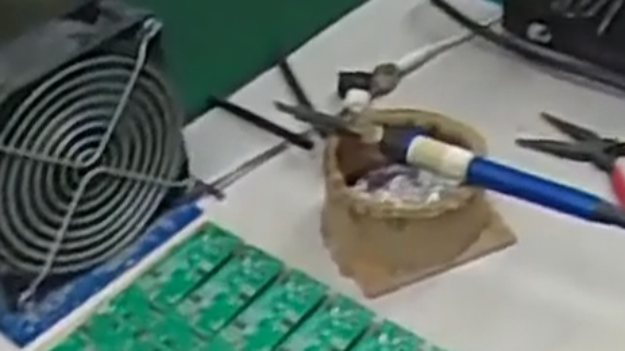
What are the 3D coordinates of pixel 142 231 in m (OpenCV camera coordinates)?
(-0.089, 0.029, 0.574)

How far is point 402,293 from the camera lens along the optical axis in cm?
53.5

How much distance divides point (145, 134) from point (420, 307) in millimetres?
163

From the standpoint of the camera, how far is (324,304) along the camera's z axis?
20.67 inches

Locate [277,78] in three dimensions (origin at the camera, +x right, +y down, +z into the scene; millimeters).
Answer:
(-21, -59, 660)

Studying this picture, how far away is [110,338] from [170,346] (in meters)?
0.030

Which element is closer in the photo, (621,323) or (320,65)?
(621,323)

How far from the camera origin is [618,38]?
0.636 metres

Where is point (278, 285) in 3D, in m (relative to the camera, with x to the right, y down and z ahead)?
(-0.016, 0.054, 0.535)

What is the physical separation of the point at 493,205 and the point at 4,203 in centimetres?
23.9

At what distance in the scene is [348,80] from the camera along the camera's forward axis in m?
0.655

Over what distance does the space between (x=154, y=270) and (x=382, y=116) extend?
0.468 feet

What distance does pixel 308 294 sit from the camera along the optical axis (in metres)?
0.529

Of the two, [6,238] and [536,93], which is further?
[536,93]

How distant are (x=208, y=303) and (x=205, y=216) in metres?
0.076

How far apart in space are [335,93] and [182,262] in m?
0.162

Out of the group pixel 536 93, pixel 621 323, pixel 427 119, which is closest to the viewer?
pixel 621 323

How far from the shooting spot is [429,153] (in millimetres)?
534

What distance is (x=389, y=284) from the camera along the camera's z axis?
55.3 cm

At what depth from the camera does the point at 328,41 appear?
0.690 m

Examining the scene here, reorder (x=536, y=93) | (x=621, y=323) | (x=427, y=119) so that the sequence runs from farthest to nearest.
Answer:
(x=536, y=93)
(x=427, y=119)
(x=621, y=323)

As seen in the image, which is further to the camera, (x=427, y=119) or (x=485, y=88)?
(x=485, y=88)

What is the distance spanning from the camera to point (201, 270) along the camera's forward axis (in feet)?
1.806
